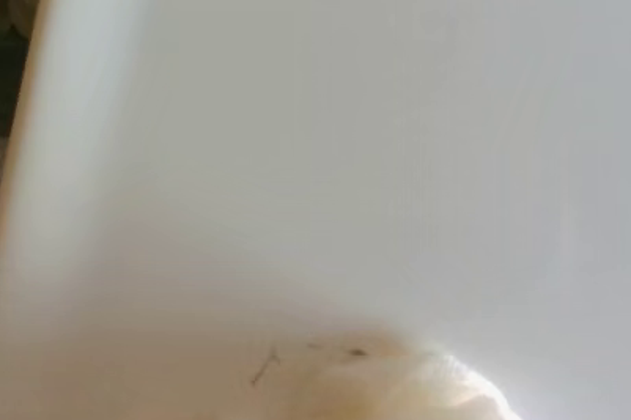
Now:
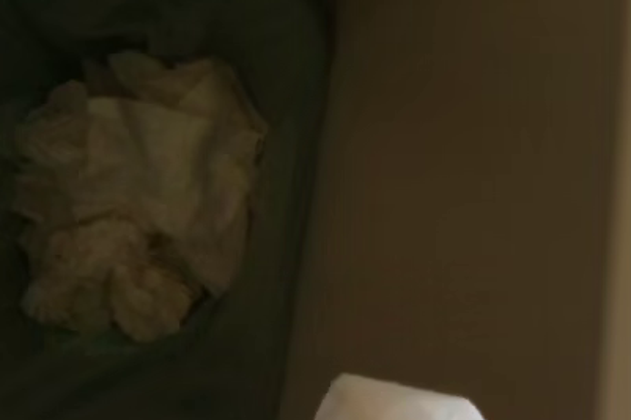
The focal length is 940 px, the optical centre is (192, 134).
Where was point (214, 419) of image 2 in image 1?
hidden
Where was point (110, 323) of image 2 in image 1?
[7, 25]
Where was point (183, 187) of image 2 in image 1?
out of view
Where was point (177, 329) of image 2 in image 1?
hidden
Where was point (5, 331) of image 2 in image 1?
out of view
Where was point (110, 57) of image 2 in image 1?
out of view
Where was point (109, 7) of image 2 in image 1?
out of view
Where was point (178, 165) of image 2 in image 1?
out of view
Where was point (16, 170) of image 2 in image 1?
out of view
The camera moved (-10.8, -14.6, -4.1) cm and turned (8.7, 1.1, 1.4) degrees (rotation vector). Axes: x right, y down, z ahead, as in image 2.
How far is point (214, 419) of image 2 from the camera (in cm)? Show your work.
Same point in image 1: hidden, so can't triangulate
Estimated depth ≈ 70.3 cm
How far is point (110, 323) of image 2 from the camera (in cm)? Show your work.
Same point in image 1: (7, 25)
Lens distortion: small
Without the rotation = (7, 25) rotated by (-8.7, -1.1, -1.4) degrees = (-12, 173)
Shift in y = 173 − 323 = -150 px
Pixels from centre = 173 − 134 = 39 px
Depth = (focal length × move down − pixels from centre × move ahead) / shift = (940 × (-14.6) − 39 × (-4.1)) / (-150) = (-13724 − (-159.9)) / (-150) = -13564.1 / (-150) = 90.4 cm
